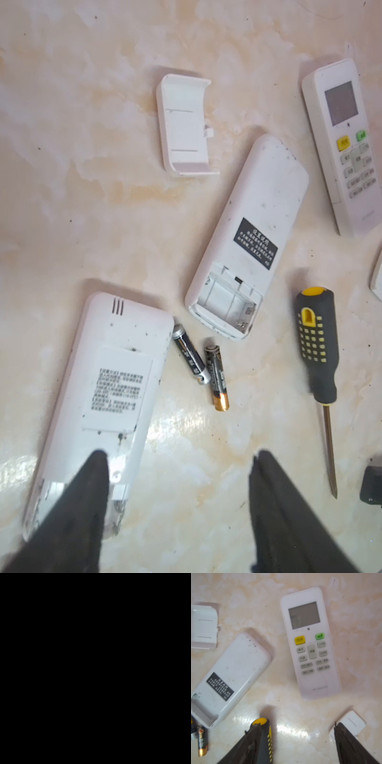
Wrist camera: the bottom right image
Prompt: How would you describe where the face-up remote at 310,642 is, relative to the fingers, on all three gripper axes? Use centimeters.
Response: 2.0 cm to the right, 5.4 cm up and 7.5 cm forward, relative to the hand.

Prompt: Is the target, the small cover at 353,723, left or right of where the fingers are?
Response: Right.

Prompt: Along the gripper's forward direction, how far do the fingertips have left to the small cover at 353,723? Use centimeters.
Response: 4.2 cm more.

